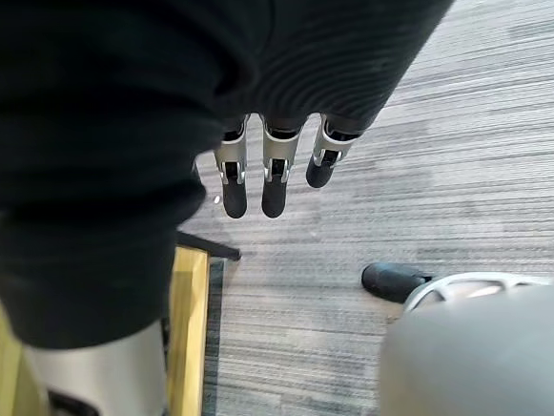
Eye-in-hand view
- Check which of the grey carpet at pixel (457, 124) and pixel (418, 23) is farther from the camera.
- the grey carpet at pixel (457, 124)
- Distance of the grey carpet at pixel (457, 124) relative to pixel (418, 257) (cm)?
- Approximately 25.0 cm.
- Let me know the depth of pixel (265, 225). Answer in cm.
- Close to 62.5 cm.
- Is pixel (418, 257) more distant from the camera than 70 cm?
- no
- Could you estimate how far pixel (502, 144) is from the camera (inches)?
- Its depth is about 20.4 in.
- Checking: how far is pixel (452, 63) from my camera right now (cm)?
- Its depth is about 57.9 cm.
